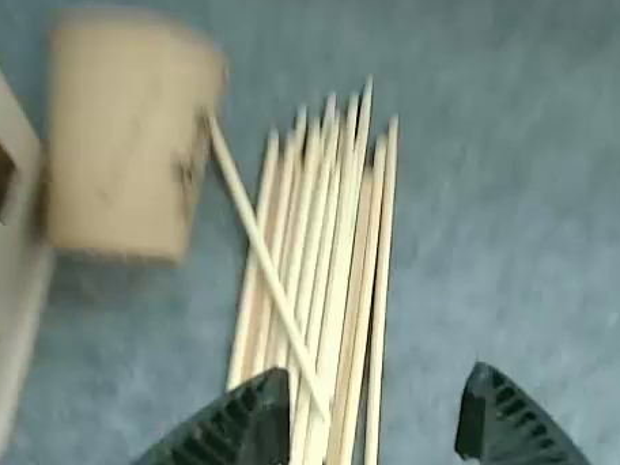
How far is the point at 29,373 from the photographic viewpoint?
260 millimetres

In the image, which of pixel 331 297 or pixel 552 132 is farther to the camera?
pixel 552 132

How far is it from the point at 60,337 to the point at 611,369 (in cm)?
26.0

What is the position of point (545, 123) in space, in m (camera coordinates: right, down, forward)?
(0.130, -0.060, 0.339)

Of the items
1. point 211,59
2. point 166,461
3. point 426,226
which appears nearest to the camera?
point 166,461

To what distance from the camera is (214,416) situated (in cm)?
10.9

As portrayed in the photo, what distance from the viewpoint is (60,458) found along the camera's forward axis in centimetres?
25.2

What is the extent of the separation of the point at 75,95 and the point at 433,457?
0.212 metres

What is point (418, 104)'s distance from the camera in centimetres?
33.1

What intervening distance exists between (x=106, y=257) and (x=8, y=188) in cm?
6.1

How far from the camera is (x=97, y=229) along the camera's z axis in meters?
0.229

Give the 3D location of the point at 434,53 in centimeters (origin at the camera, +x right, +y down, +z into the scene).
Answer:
(6.9, -9.9, 34.6)

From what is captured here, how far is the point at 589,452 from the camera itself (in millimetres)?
284

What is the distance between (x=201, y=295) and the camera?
0.925 ft

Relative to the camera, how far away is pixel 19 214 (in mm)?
245

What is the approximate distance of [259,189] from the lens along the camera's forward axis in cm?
30.0

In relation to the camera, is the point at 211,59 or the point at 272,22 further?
the point at 272,22

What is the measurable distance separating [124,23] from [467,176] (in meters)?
0.179

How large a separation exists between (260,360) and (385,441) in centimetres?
6.7

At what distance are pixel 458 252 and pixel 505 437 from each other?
0.210 metres

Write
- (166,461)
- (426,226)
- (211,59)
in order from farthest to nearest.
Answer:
(426,226), (211,59), (166,461)

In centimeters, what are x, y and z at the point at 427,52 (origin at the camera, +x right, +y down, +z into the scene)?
(6.6, -10.0, 34.6)
